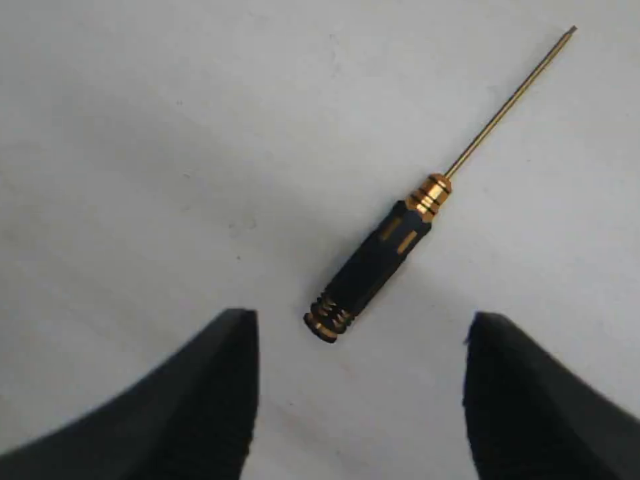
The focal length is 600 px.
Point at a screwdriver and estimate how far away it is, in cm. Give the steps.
Position in the image: (377, 260)
Edges: (314, 333), (571, 27)
Span in the image = √((571 − 314)² + (333 − 27)²) = 400 px
Actual span ≈ 16.8 cm
Distance from the camera = focal length × actual span ÷ span in the image = 600 × 16.8 ÷ 400 = 25.2 cm
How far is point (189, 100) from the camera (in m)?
0.263
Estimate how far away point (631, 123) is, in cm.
25.3
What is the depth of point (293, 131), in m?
0.261
